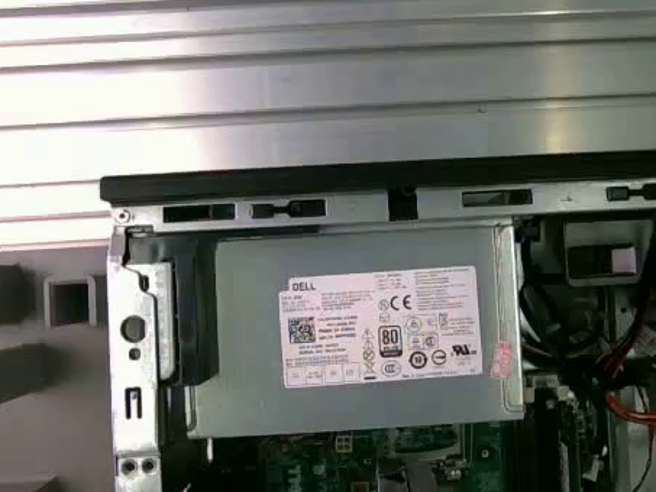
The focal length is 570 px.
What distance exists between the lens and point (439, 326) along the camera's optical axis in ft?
0.722

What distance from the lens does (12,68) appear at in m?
0.403

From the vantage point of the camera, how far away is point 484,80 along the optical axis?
0.384 metres

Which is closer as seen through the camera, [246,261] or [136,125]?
[246,261]

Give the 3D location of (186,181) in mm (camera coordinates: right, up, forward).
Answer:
(-52, 24, 218)

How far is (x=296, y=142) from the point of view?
38.8 cm

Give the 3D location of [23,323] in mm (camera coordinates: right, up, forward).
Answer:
(-198, -51, 386)

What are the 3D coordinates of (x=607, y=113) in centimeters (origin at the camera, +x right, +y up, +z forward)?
(19.1, 9.1, 37.7)

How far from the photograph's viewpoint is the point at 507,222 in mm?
220

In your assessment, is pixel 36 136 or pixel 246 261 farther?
pixel 36 136

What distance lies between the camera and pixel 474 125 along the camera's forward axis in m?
0.382

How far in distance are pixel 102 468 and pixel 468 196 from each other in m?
0.306

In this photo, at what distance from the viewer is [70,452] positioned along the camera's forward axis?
0.380 meters

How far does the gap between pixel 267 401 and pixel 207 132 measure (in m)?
0.225

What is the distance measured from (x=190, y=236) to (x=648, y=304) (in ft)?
0.822

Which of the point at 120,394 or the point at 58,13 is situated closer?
the point at 120,394

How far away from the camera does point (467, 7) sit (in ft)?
1.271

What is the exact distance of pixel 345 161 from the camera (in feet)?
1.265

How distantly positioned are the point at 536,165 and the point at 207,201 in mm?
124

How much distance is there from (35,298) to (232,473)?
0.567 ft

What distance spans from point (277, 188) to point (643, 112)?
292mm
